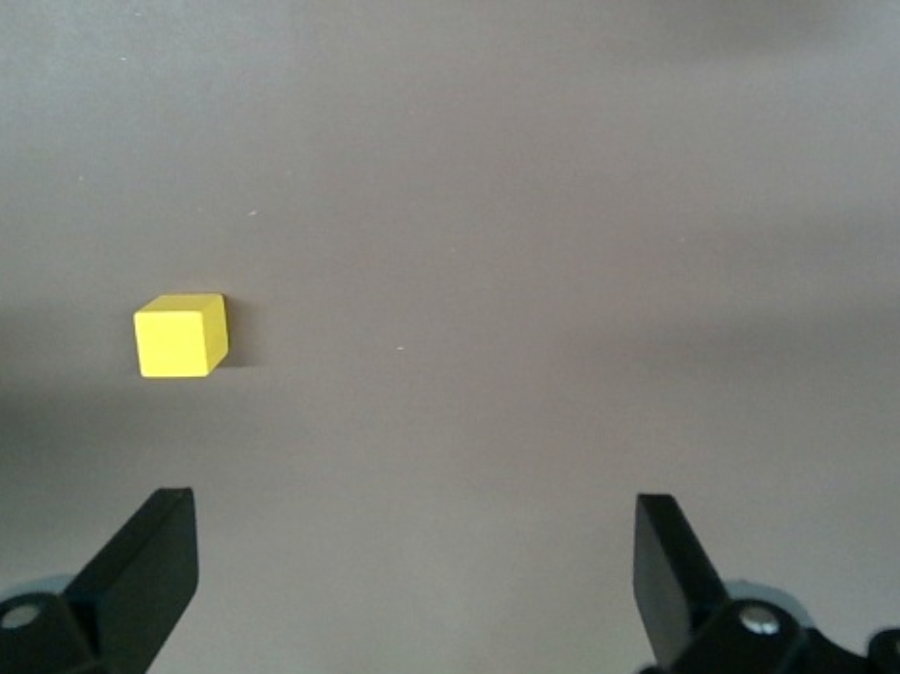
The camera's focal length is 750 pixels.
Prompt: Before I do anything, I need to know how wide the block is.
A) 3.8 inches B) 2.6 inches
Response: B

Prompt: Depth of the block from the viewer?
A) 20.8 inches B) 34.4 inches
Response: A

